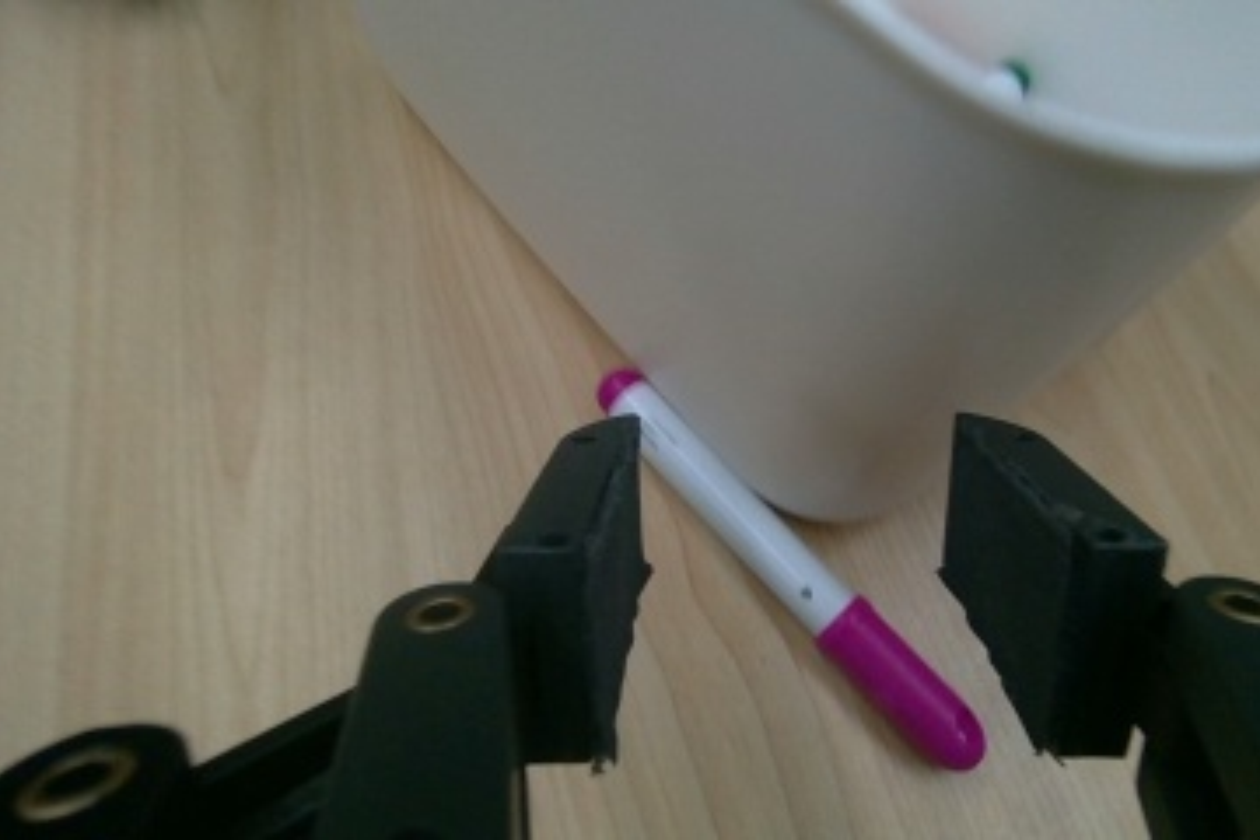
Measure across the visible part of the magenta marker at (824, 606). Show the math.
Actual size ~ 13.5 cm
Opposite edges: (605, 377), (976, 764)
Size in the image = sqrt((976 - 605)**2 + (764 - 377)**2) = 536 px
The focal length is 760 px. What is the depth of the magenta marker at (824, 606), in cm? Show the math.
Distance from the camera = focal length * actual size / size in the image = 760 * 13.5 / 536 = 19.1 cm
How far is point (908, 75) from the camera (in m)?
0.08
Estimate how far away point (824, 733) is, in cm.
18.9
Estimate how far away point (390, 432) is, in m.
0.21
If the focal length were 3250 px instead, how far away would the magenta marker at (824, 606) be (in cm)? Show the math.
Distance from the camera = focal length * actual size / size in the image = 3250 * 13.5 / 536 = 81.9 cm
